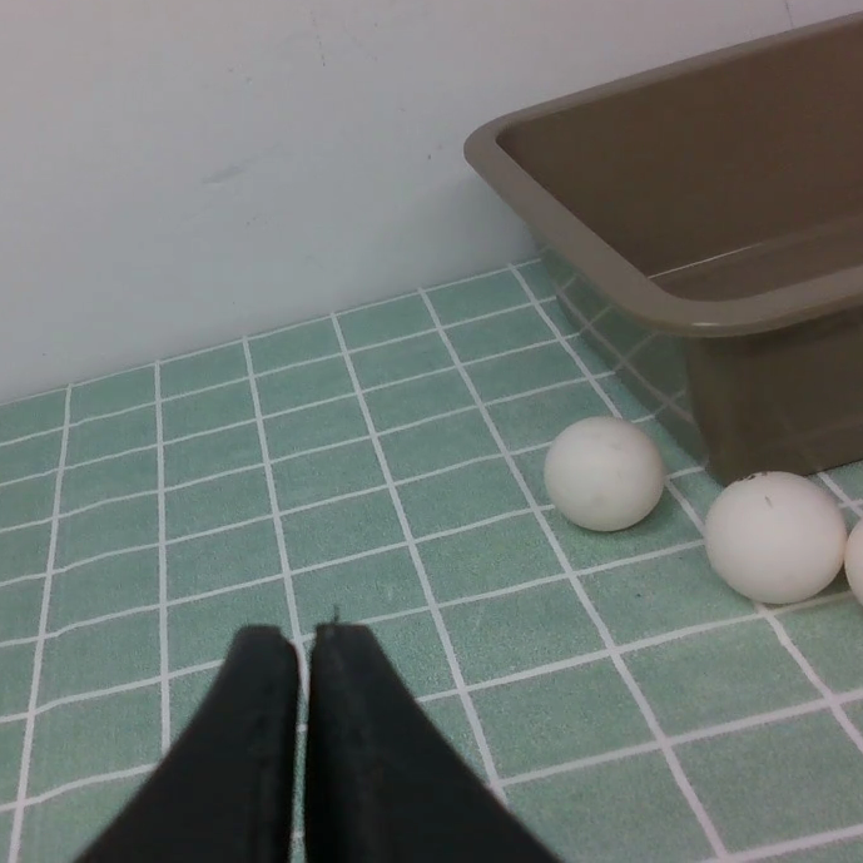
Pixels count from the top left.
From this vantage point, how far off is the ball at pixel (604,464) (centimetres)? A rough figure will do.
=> The camera is 38 centimetres from the ball at pixel (604,464).
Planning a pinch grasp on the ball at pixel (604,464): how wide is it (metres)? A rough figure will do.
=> Maybe 0.04 metres.
